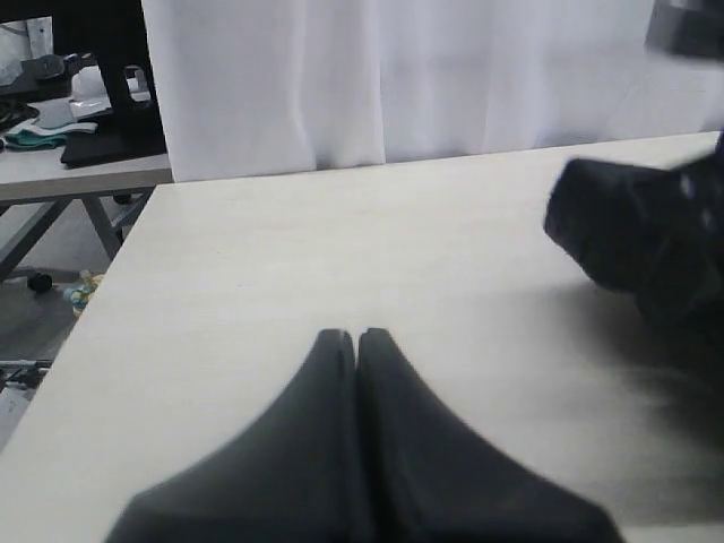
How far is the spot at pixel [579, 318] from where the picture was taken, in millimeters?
419 millimeters
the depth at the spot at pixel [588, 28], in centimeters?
64.8 centimeters
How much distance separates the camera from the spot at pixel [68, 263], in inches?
75.4 inches
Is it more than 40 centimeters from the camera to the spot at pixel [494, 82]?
Yep
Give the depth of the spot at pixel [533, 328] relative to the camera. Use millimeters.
413 millimeters
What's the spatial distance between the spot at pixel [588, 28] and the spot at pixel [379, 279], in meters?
0.408 meters
